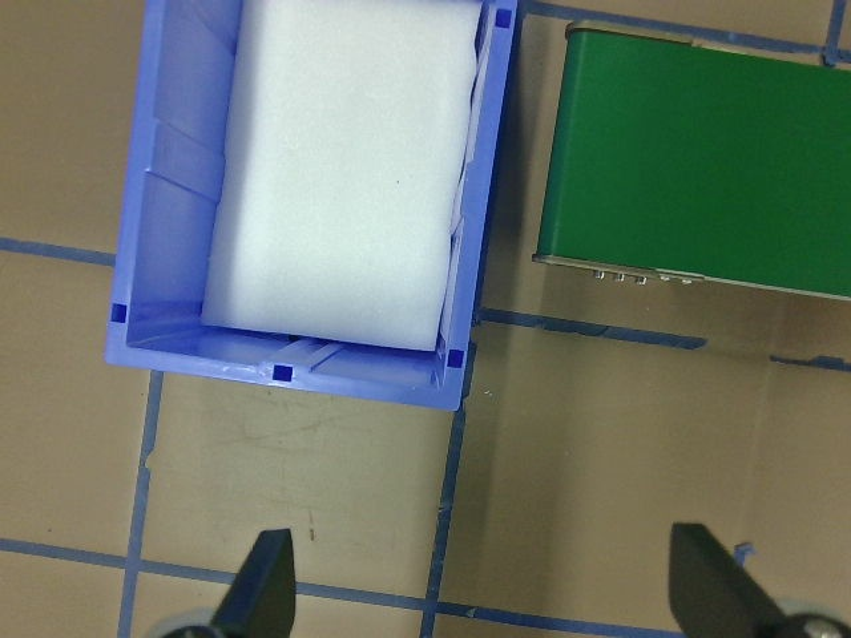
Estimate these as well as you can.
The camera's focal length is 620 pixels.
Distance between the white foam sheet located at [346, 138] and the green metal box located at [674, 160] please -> 22.7 centimeters.
